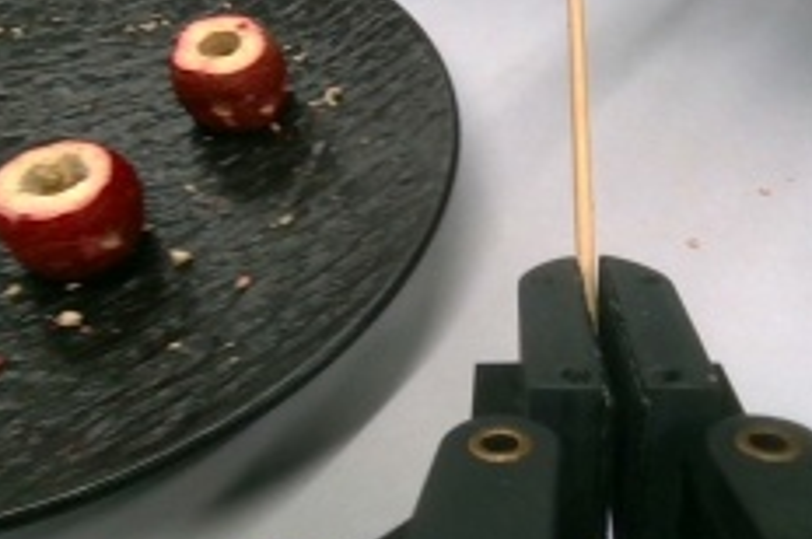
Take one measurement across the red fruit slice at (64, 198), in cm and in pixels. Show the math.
True size ~ 3.1 cm
Edges: (64, 141), (64, 278)
Size in pixels = 278 - 141 = 137 px
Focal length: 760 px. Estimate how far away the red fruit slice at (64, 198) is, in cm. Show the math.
Depth = focal length * true size / size in pixels = 760 * 3.1 / 137 = 17.2 cm
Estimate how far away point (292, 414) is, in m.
0.162
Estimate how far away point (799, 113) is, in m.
0.243
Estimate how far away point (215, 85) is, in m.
0.192
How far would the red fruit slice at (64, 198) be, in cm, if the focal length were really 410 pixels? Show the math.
Depth = focal length * true size / size in pixels = 410 * 3.1 / 137 = 9.3 cm
